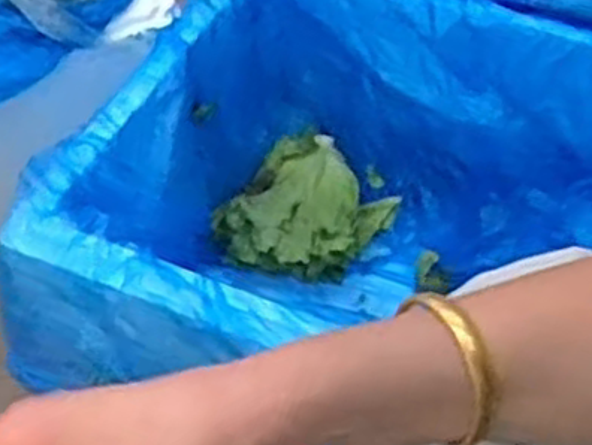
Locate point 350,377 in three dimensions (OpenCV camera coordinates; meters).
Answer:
(0.021, 0.060, 0.393)

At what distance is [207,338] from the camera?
773 millimetres

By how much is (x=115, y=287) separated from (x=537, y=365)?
445 mm

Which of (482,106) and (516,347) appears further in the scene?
(482,106)

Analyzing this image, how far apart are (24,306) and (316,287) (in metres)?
0.326

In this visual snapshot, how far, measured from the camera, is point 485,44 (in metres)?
0.992

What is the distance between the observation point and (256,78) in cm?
110.4

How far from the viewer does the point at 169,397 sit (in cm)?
37.8

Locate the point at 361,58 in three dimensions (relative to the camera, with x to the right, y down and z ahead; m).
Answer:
(0.069, -0.174, 1.065)

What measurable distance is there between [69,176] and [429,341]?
0.518 metres

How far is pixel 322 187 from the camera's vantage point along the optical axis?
3.682 feet

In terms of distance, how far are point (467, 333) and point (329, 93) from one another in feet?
2.378

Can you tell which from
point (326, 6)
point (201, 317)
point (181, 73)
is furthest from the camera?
point (326, 6)

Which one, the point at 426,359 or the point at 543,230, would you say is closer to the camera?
the point at 426,359

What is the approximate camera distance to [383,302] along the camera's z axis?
1087mm

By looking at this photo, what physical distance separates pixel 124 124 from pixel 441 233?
1.282ft

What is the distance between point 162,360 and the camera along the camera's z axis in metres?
0.795

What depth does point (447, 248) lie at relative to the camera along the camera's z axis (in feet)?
3.623

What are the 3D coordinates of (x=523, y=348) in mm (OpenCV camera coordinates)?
(94, 52, 416)

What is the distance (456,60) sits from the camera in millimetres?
1015

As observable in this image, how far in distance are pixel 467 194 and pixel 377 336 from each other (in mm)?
700

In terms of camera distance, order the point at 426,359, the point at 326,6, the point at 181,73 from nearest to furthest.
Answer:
the point at 426,359 < the point at 181,73 < the point at 326,6

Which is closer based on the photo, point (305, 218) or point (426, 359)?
point (426, 359)
